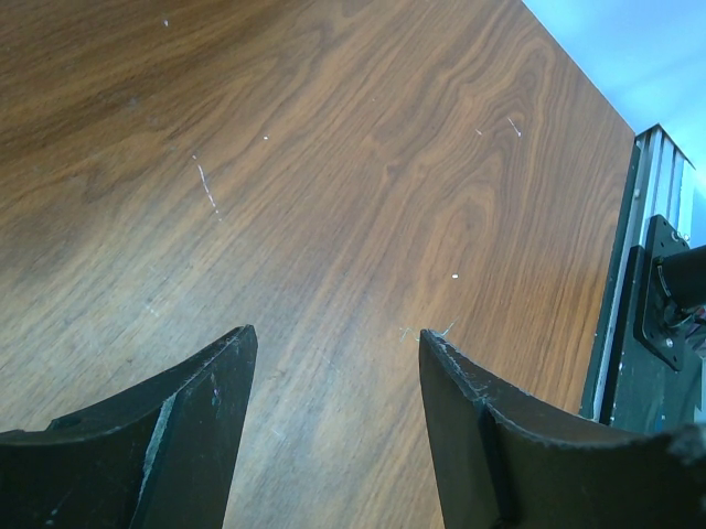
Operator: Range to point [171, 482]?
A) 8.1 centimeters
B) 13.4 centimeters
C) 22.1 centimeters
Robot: A
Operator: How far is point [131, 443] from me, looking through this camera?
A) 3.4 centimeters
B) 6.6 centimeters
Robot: B
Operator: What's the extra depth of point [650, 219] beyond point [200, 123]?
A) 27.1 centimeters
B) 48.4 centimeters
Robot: A
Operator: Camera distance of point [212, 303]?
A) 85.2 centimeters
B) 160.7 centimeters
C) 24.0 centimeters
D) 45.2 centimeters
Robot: C
